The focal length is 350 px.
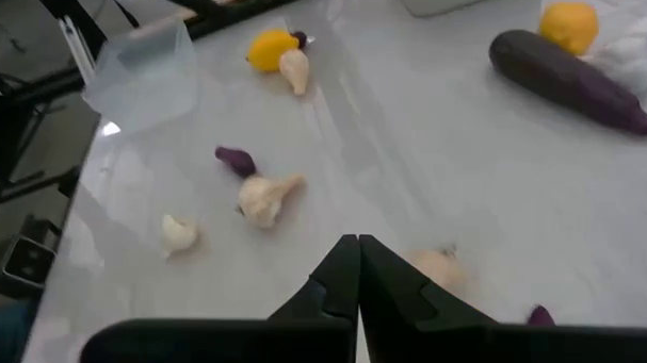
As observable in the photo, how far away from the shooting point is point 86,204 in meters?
0.400

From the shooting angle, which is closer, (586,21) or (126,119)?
(586,21)

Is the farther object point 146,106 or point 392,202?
point 146,106

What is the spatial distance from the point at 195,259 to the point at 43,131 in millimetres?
2867

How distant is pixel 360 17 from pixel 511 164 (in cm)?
34.0

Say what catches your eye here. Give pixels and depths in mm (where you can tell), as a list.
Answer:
- large dark eggplant (566, 79): 295 mm
- clear basket (145, 68)

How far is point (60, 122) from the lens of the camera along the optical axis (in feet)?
8.056

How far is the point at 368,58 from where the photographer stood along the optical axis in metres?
0.444

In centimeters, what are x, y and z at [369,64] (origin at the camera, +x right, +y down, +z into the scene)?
(5.8, -14.7, 43.3)

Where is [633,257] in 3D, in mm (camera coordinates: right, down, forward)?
(201, 49, 218)

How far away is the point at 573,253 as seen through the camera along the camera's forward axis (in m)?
0.229

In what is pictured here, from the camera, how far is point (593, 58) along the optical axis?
302mm

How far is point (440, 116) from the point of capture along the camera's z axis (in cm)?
34.4

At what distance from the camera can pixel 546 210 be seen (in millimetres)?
254

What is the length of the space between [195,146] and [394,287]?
0.393 m

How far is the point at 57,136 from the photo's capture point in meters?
2.343

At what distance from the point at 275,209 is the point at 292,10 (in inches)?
17.10

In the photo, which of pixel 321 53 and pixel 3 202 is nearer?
pixel 321 53
